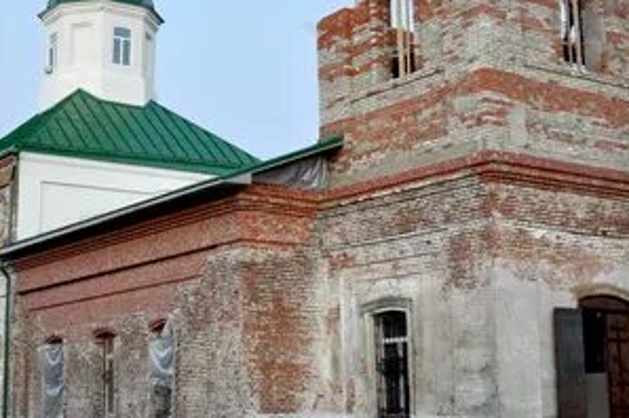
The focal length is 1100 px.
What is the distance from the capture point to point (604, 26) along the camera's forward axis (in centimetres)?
1532

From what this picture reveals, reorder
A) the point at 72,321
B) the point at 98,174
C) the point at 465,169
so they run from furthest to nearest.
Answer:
the point at 98,174, the point at 72,321, the point at 465,169

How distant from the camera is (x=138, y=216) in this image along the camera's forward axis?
55.4 ft

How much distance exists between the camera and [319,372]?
15467 mm

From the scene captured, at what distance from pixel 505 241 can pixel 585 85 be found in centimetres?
276

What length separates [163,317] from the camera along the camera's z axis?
1664 centimetres

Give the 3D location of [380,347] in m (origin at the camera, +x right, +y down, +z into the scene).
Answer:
(0.89, 1.88, 15.15)

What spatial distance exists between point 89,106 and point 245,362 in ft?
39.0

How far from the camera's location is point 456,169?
45.0 ft

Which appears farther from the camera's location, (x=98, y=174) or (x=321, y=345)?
(x=98, y=174)

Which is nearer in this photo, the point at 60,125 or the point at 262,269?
the point at 262,269

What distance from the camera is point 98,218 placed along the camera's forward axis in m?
17.5

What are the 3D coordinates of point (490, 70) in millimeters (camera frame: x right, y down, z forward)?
(2168, -1713, 13927)

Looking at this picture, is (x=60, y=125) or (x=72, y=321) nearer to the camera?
(x=72, y=321)

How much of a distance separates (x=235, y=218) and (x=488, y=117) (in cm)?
374

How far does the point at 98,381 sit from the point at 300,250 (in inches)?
191

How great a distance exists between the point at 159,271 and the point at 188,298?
3.28ft

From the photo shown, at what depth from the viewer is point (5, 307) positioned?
2129 centimetres

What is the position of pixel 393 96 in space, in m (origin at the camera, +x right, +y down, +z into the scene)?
(1.07, -1.54, 15.19)

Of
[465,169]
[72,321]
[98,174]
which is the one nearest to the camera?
[465,169]

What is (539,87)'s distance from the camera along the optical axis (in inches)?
566

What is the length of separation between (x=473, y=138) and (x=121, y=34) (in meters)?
14.8

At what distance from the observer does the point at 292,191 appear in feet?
51.1
